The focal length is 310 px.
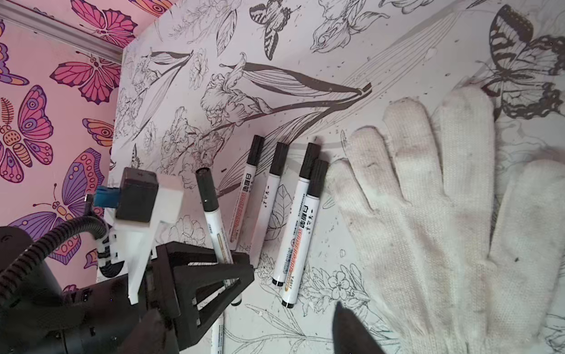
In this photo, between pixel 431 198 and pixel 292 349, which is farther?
pixel 292 349

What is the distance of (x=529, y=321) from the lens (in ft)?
0.667

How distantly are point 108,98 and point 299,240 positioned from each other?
70.9 cm

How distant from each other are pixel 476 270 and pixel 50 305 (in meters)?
0.286

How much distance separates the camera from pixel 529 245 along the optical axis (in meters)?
0.205

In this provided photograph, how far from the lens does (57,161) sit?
0.669 meters

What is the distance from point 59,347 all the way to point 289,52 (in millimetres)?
335

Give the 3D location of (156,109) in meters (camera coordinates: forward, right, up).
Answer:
(0.566, -0.248, 0.125)

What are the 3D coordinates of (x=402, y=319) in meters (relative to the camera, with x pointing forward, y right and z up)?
(0.246, 0.087, -0.097)

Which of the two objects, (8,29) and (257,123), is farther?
(8,29)

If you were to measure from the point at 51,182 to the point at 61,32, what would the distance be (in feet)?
1.105

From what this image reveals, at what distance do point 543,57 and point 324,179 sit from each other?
17.3 cm

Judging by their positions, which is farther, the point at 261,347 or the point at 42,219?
the point at 42,219

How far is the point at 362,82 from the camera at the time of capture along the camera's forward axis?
0.958 ft

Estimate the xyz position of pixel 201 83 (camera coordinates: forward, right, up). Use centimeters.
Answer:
(47.3, -13.3, 14.1)

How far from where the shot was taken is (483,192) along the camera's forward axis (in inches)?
8.74

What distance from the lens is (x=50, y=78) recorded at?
2.164 feet

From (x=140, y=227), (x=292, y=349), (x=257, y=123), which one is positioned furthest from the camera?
(x=257, y=123)

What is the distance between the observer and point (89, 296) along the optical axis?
0.774 feet

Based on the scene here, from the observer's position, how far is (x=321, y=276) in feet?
0.986

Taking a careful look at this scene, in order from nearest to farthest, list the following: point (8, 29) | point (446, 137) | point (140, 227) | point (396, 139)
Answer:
point (140, 227)
point (446, 137)
point (396, 139)
point (8, 29)

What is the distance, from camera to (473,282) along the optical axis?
0.221 metres

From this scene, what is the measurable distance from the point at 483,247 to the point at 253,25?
342 mm
